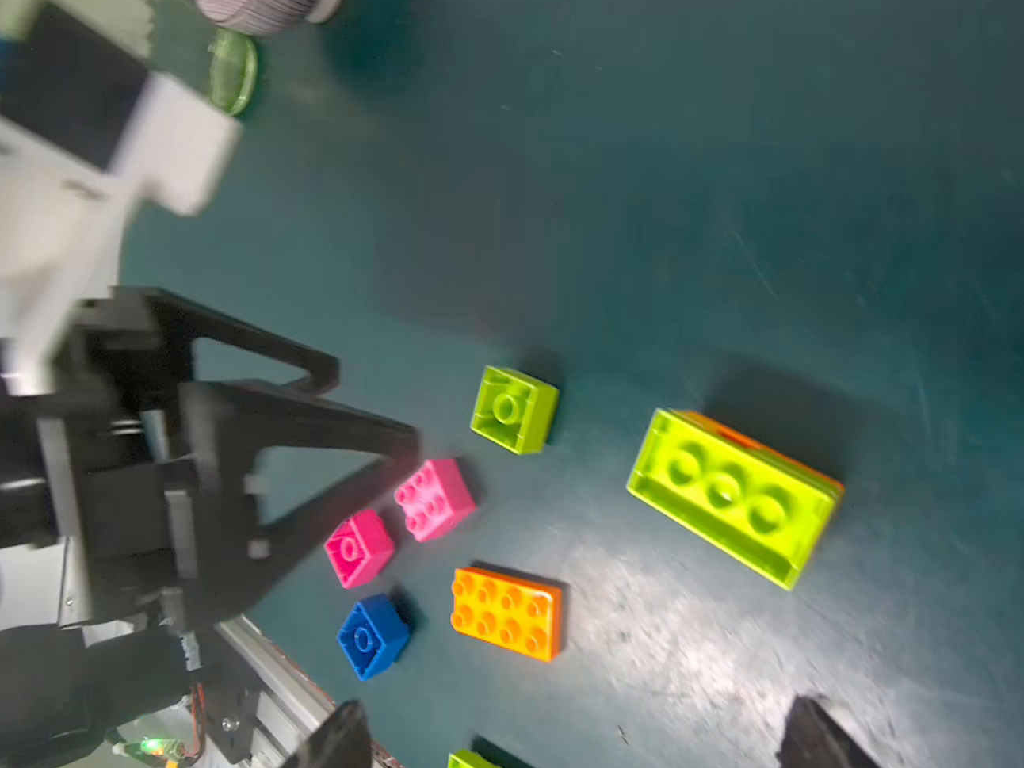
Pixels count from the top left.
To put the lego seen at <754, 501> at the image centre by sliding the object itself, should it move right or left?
Left

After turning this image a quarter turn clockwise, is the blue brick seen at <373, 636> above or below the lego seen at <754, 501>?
Above

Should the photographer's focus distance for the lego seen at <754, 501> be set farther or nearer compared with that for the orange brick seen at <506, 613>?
Nearer

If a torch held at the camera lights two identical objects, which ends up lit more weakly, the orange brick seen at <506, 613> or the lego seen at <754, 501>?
The orange brick

